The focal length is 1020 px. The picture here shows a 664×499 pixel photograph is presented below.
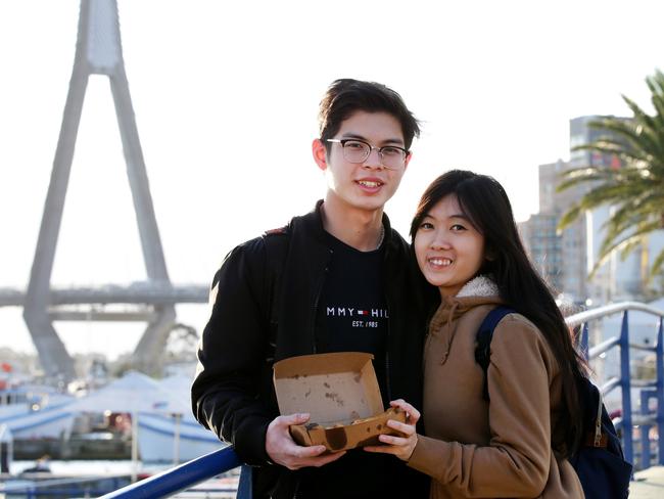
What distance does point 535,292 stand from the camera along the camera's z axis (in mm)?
2225

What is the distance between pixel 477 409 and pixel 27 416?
30.9 m

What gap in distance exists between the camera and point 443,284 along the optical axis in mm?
2318

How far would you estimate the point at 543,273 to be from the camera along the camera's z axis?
2.45 m

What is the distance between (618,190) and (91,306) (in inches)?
1412

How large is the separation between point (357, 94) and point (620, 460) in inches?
39.1

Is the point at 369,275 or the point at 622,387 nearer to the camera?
the point at 369,275

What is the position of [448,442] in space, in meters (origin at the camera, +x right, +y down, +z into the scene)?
(0.24, 0.40, 2.11)

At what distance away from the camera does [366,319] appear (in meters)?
2.28

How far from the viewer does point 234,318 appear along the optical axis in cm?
217

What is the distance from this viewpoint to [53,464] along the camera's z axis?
26.6m

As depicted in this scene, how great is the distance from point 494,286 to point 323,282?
1.23 ft

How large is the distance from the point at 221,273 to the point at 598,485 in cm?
92

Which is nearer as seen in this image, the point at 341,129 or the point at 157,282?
the point at 341,129

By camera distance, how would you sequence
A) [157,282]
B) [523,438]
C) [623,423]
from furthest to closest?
1. [157,282]
2. [623,423]
3. [523,438]

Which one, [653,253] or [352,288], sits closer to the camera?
[352,288]

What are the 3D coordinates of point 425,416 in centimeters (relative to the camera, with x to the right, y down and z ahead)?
(20, 36, 221)

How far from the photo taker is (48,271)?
1517 inches

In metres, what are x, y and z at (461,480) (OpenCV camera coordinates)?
(0.26, 0.46, 2.04)

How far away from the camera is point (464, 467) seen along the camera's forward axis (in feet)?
6.70

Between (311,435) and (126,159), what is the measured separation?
35899mm

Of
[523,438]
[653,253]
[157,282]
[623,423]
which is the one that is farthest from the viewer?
[653,253]

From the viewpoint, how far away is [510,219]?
2318 mm
